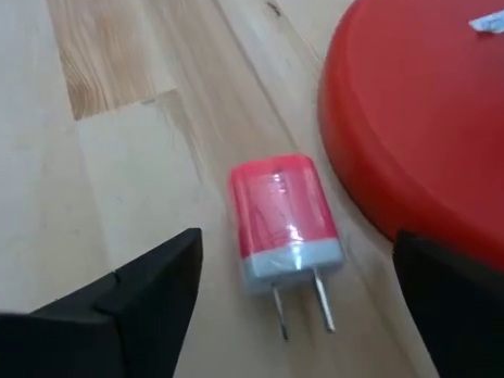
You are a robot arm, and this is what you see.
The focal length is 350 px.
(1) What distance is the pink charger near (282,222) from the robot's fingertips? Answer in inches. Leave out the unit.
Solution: 0.7
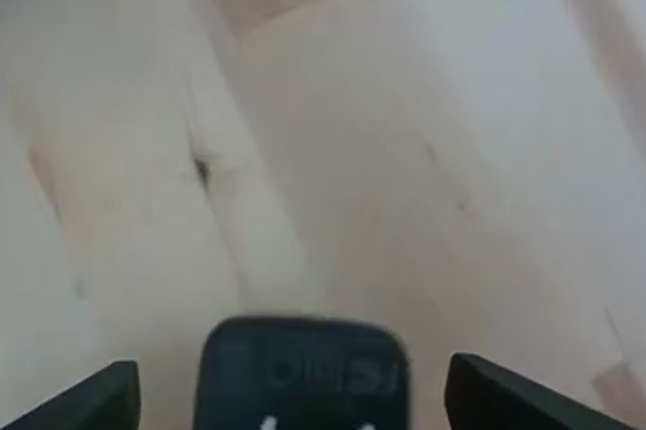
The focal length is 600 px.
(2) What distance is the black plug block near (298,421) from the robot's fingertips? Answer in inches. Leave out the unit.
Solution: 0.9
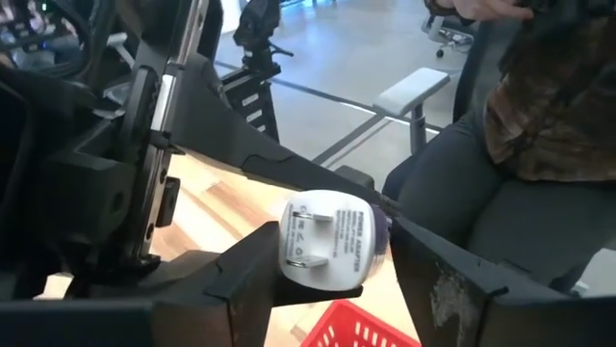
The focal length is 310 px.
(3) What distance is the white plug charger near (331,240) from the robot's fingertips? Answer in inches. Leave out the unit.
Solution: 0.7
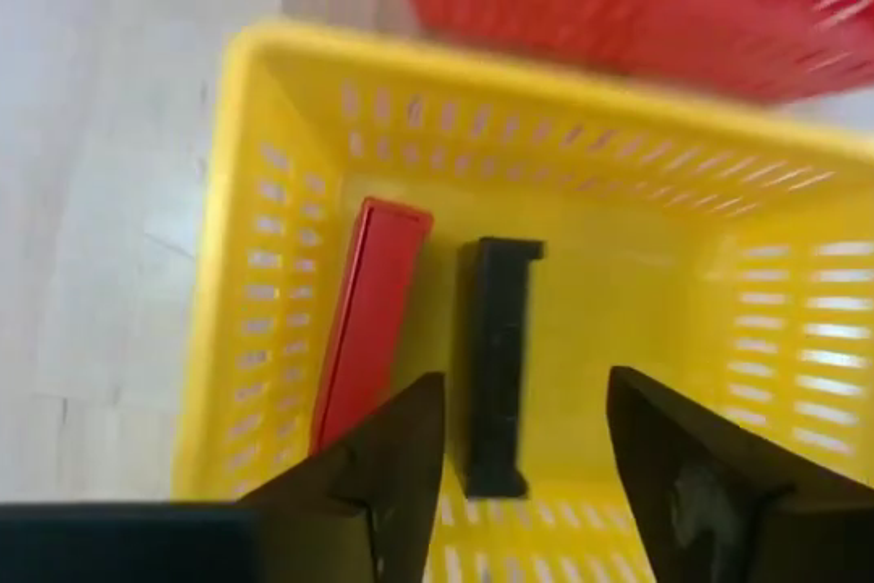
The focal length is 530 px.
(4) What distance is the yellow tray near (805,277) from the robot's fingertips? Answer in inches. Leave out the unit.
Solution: 3.4
